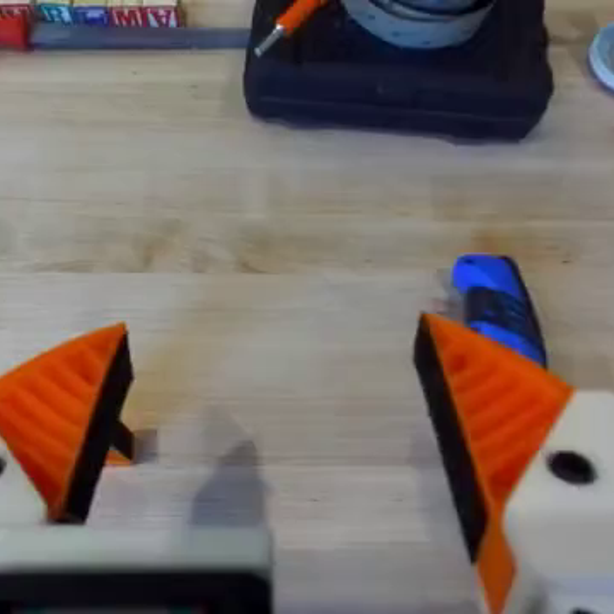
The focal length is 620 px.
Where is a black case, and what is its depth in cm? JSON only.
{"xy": [333, 77], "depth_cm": 46.1}
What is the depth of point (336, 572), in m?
0.374
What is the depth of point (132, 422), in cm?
41.1
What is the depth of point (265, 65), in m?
0.463
